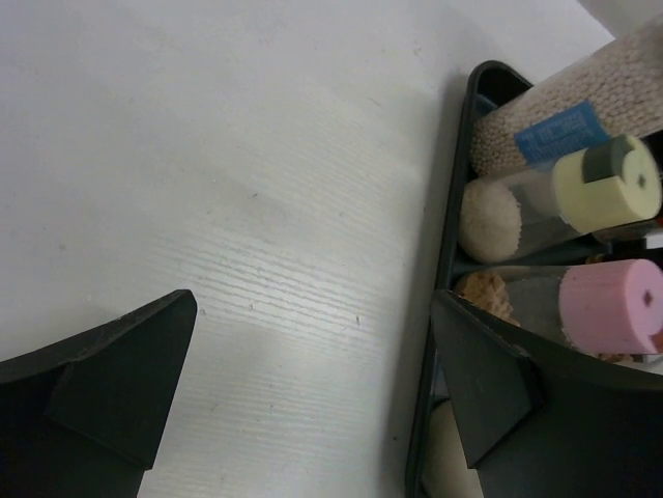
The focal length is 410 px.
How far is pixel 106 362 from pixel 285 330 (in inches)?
5.14

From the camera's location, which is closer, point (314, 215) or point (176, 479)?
point (176, 479)

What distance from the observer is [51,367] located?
79 millimetres

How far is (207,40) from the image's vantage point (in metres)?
0.226

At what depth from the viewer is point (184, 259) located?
20.1cm

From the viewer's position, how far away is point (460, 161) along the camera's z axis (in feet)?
0.917

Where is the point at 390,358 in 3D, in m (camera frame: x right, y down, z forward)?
(0.041, 0.064, 0.249)

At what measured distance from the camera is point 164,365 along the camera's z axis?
0.411ft

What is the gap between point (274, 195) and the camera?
23.0 centimetres

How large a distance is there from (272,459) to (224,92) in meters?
0.198

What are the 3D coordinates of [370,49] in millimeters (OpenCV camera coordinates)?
(33, -145, 284)

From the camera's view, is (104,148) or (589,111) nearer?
(104,148)

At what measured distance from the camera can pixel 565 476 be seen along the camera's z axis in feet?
0.226

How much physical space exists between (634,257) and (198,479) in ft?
1.352

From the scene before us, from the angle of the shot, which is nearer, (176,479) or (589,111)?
(176,479)

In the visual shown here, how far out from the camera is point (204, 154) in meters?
0.215

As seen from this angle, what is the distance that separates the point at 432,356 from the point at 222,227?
144 millimetres

